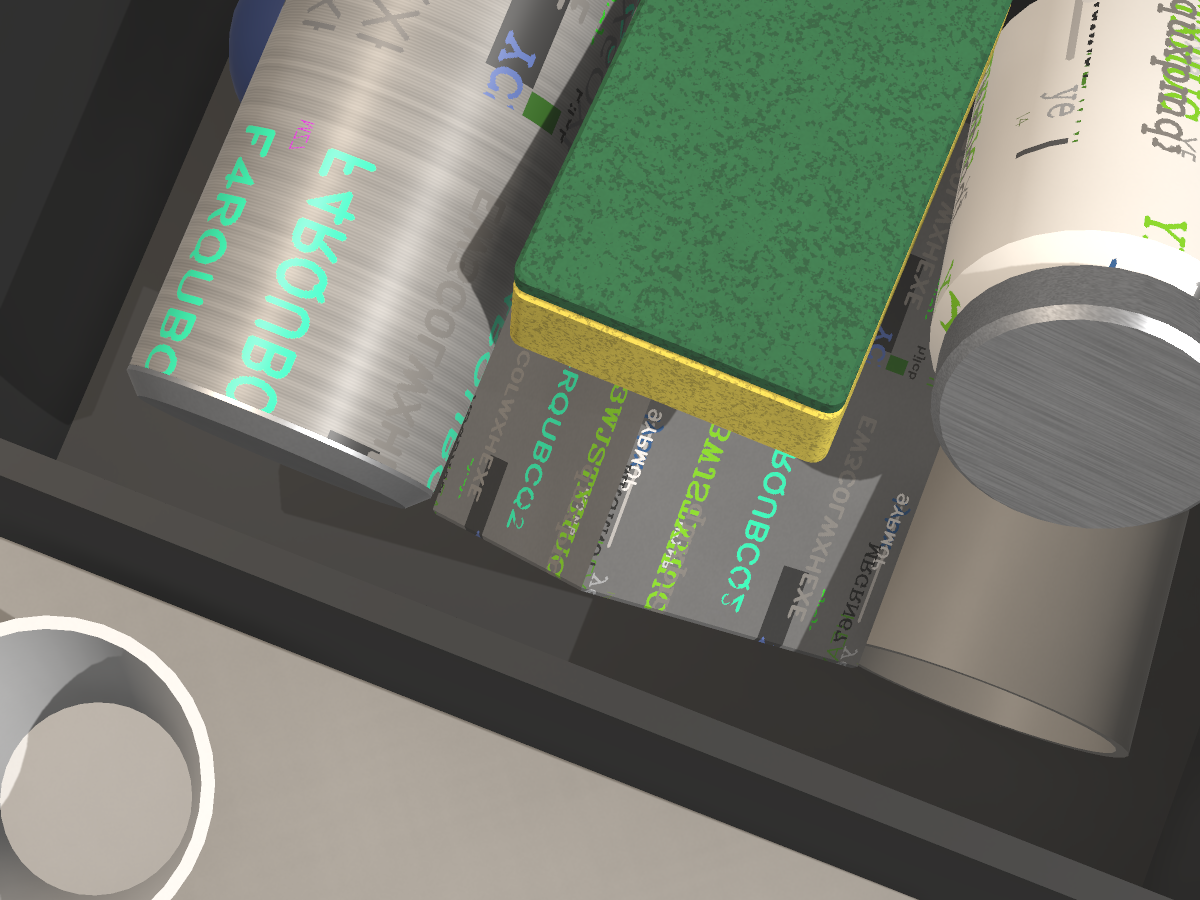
In terms of depth, which comes first from the camera: pixel (963, 701) or pixel (1029, 188)? Answer: pixel (1029, 188)
distance from pixel (29, 816) to pixel (350, 853)? Answer: 7.9 centimeters
Depth of pixel (952, 125) from the viewer? Answer: 56.6 centimeters
Depth to pixel (1102, 884), please. Answer: 49.7 centimeters
